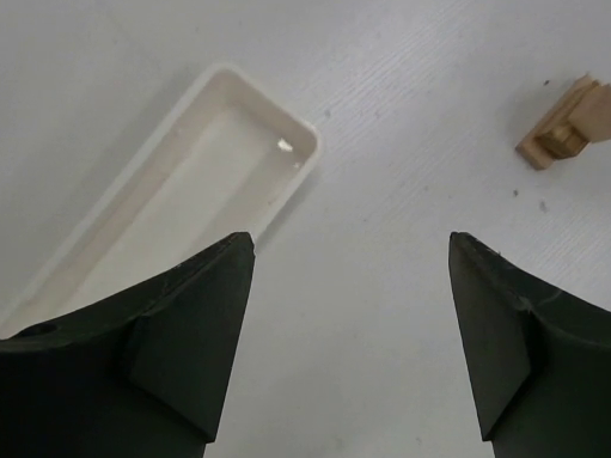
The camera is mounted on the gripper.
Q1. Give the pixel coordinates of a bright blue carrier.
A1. I don't see any bright blue carrier in this image.

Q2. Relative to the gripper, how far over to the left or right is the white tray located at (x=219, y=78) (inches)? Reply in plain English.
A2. Roughly 3.7 inches left.

